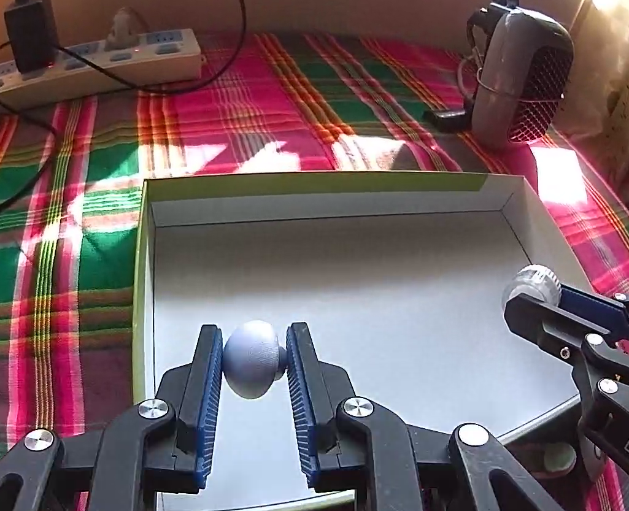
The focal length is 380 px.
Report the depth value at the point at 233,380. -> ~10.8 cm
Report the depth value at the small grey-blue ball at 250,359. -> ~10.7 cm
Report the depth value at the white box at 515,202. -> ~24.2 cm
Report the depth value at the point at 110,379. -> ~13.9 cm
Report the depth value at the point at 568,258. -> ~19.9 cm
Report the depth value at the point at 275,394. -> ~15.1 cm
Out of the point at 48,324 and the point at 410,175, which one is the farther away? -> the point at 410,175
